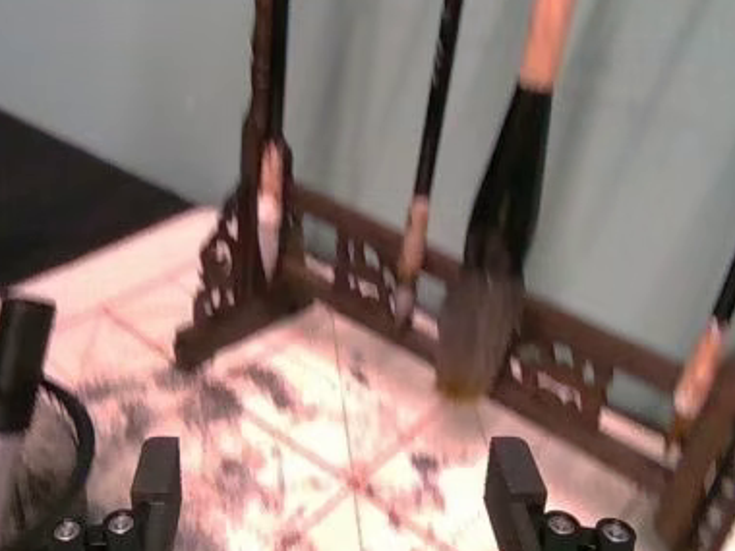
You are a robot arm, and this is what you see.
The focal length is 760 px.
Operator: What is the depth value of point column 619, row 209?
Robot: approx. 407mm
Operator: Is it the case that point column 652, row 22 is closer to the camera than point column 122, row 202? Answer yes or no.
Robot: yes
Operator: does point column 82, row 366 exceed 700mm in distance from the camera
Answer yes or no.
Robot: no
